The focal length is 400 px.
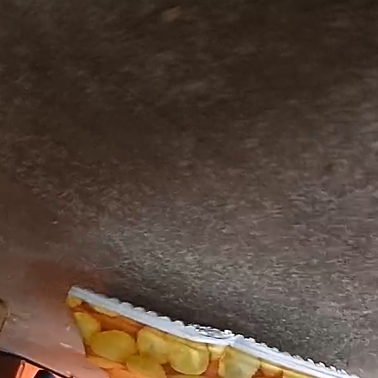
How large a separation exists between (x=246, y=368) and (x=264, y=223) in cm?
5.0

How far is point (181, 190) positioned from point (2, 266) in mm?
97

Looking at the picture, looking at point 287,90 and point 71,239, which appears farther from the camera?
point 71,239

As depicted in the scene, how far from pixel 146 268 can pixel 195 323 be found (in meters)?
0.035

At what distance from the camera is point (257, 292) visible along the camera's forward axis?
91mm

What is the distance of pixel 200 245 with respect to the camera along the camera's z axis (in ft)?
0.263

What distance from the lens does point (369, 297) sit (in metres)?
0.076

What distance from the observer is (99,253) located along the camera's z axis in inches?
3.90

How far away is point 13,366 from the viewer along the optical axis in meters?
0.416

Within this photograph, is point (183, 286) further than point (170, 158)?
Yes

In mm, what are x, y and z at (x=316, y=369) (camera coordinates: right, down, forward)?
(34, 46, 93)

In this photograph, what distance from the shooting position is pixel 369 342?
95 mm

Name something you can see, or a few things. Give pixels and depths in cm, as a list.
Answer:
- yellow snack packet (207, 362): 10.0 cm

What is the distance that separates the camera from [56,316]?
0.173m

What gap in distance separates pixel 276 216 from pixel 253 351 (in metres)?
0.047

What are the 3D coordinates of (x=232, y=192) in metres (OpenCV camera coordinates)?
(0.007, 0.000, 0.064)

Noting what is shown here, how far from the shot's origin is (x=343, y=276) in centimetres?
7.3

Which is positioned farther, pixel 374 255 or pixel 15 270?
pixel 15 270
